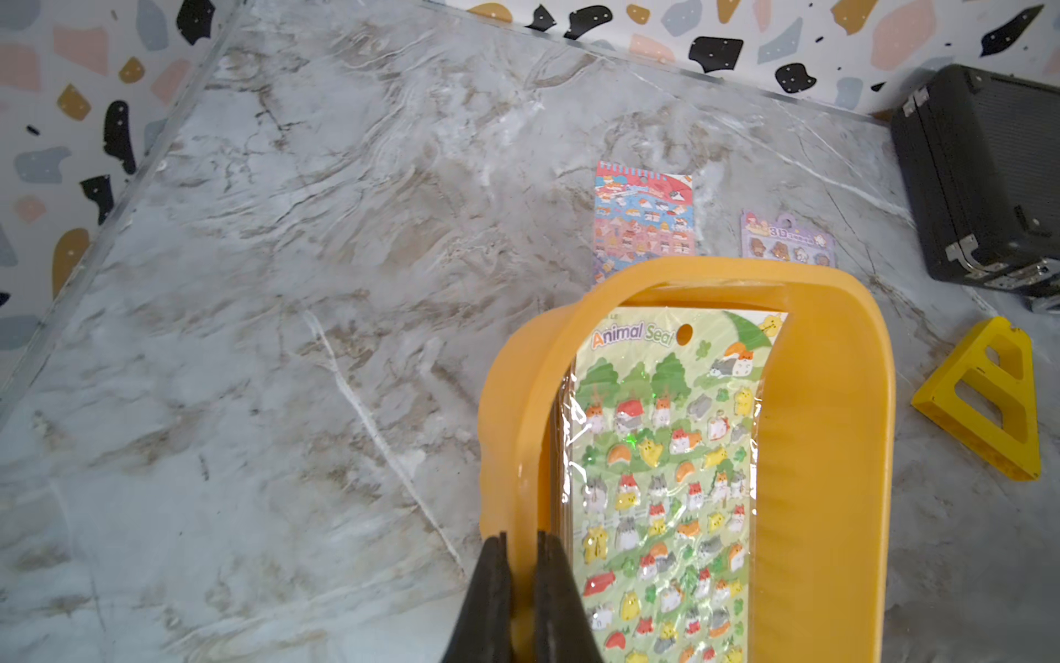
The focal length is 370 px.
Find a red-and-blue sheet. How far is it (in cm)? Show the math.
Pixel: (645, 218)
Edge pixels: (594, 222), (694, 219)
Span in pixels = √((694 - 594)² + (222 - 219)²) = 100 px
Actual span ≈ 9.5 cm
Depth = focal length · actual span / span in pixels = 370 · 9.5 / 100 = 35.1 cm
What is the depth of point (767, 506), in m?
0.17
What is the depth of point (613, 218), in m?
0.33
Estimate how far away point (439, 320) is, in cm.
28.5
